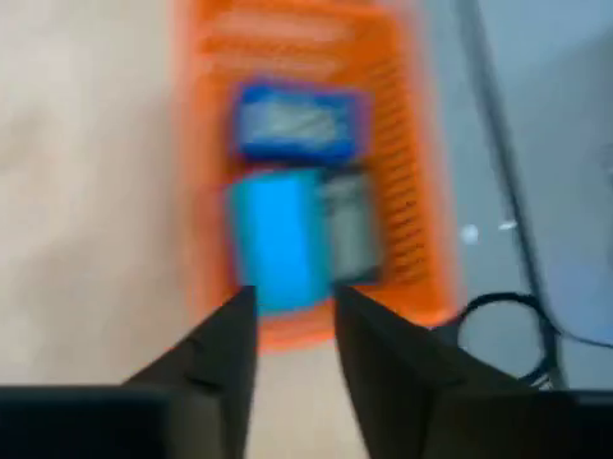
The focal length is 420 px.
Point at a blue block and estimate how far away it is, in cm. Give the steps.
Position in the image: (280, 237)
Opposite edges: (271, 172), (288, 311)
Size in the image = √((288 - 271)² + (311 - 172)²) = 140 px
Real size ≈ 6.3 cm
Depth = focal length · real size / size in the image = 420 · 6.3 / 140 = 18.9 cm
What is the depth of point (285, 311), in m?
0.183
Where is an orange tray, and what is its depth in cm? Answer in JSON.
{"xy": [339, 45], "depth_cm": 21.7}
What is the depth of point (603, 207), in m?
1.560
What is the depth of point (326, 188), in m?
0.203
